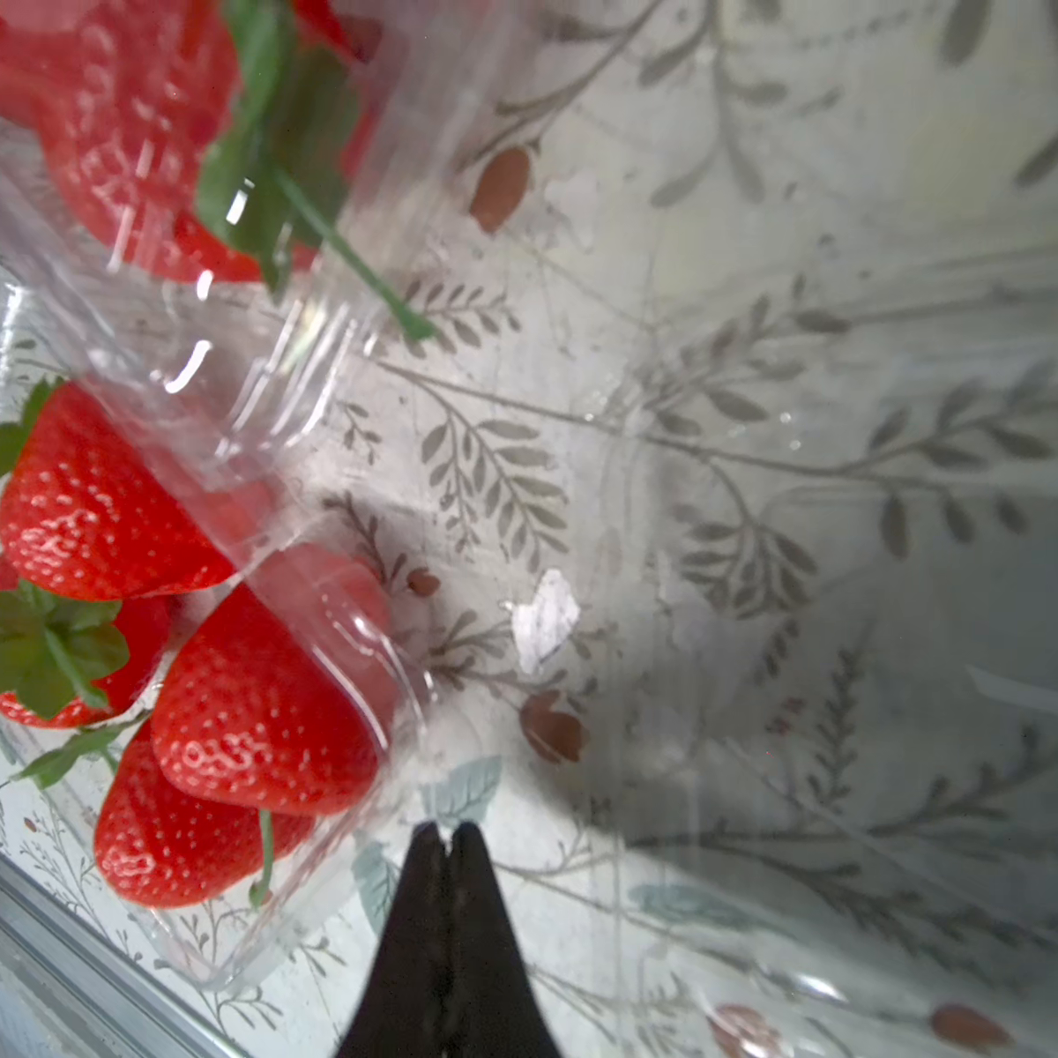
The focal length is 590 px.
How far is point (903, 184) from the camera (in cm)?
6.4
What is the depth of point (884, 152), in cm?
6.4
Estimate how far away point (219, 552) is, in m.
0.12
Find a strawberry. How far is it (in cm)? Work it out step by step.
Position in the image: (178, 846)
Edge pixels: (110, 790), (229, 887)
Apparent span = sqrt((229 - 110)^2 + (887 - 790)^2) = 154 px
True span: about 3.0 cm
Distance from the camera = focal length * true span / apparent span = 590 * 3.0 / 154 = 11.5 cm
